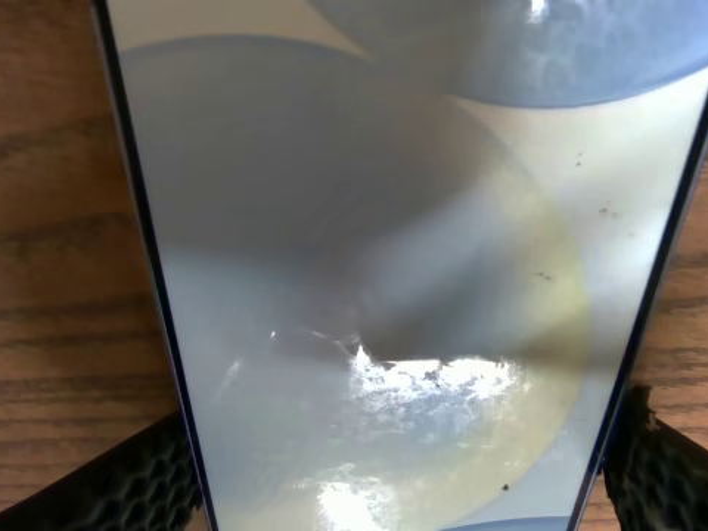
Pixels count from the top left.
How far is the point at x=33, y=394 from me, looking through this camera?
9.5 centimeters

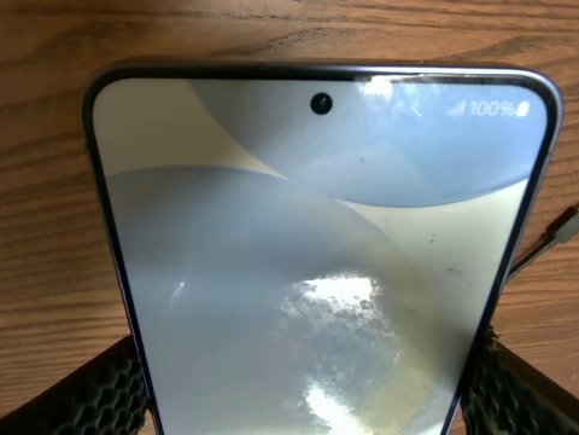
How far is the point at x=539, y=352 from me, looking through this camera?
30.2 centimeters

